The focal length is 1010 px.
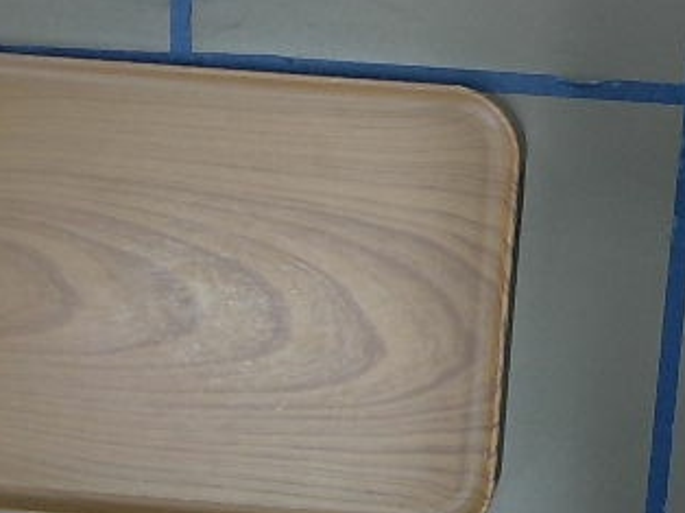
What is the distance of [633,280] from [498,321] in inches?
2.69

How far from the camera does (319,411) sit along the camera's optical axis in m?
0.51

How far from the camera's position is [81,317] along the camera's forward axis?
51.3 centimetres

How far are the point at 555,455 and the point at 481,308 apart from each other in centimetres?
8.3

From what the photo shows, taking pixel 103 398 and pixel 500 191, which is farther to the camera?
pixel 103 398

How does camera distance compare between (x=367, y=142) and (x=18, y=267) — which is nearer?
(x=367, y=142)

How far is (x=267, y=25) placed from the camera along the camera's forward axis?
476 mm

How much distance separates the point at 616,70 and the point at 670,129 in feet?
0.12

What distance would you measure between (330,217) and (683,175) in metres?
0.17

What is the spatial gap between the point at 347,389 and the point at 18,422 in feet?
0.54

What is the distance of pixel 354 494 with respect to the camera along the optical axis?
1.680 ft

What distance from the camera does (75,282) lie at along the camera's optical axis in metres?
0.51

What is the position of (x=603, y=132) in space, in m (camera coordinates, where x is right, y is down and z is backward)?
(0.123, -0.059, -0.464)

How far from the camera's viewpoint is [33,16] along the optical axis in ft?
1.61

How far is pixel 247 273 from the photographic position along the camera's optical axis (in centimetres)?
49.8

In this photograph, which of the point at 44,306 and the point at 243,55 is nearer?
the point at 243,55

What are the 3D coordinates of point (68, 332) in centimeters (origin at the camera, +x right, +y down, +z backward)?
(-13.3, 3.7, -51.5)

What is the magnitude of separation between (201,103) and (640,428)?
10.41 inches

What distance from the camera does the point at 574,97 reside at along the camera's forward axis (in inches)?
18.23

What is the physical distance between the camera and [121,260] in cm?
50.5

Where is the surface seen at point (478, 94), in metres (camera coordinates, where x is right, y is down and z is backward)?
(0.063, -0.075, -0.459)
